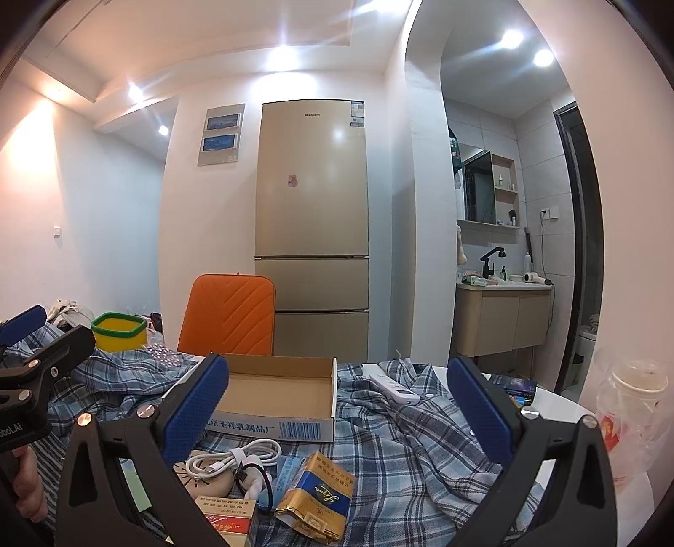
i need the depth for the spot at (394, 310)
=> 1614mm
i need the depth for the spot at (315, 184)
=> 1123mm
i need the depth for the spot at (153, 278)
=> 2903mm
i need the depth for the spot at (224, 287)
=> 756mm
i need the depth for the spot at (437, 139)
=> 1203mm
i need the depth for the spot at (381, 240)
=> 1689mm
